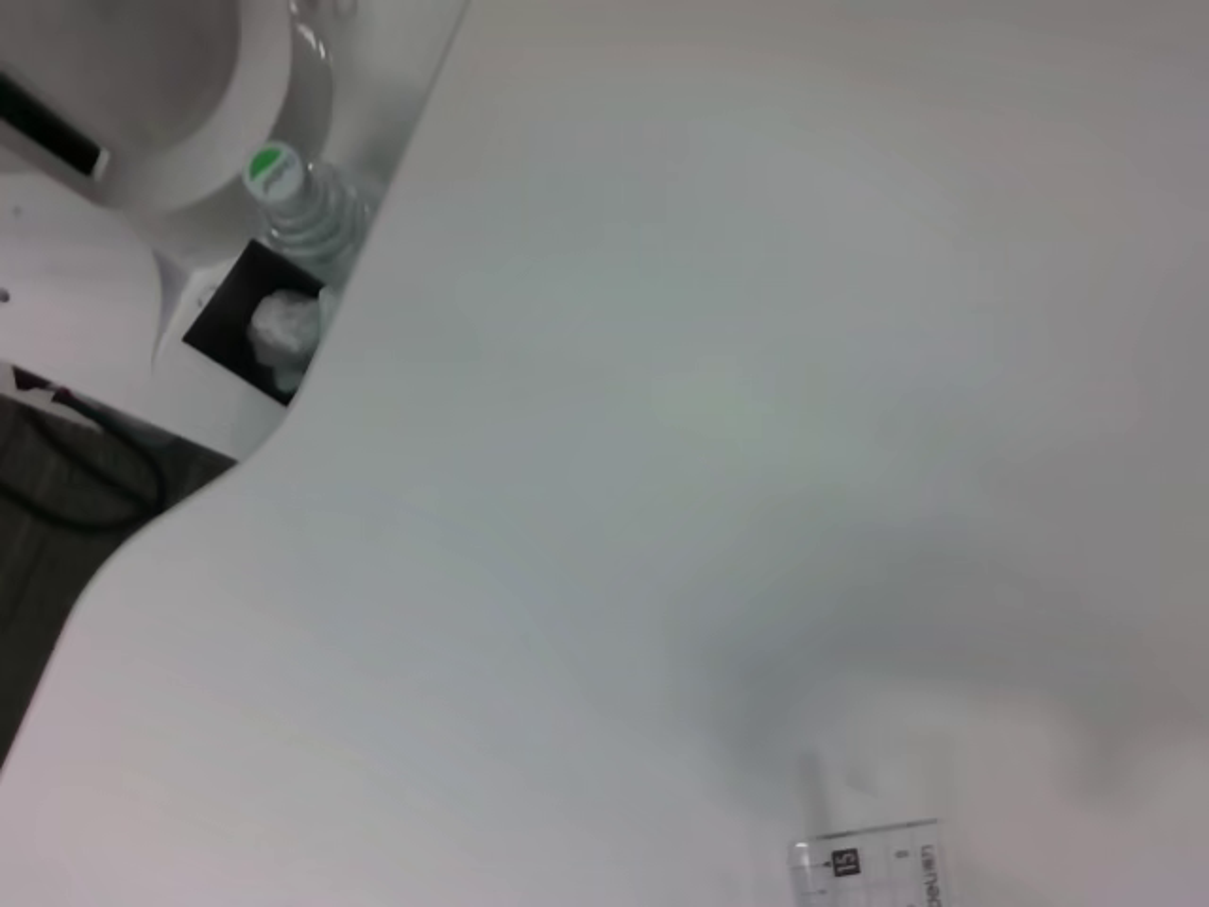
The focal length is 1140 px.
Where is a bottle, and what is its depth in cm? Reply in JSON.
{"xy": [316, 212], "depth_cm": 60.9}
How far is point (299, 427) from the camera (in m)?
0.242
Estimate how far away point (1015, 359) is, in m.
0.243
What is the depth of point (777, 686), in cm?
23.8
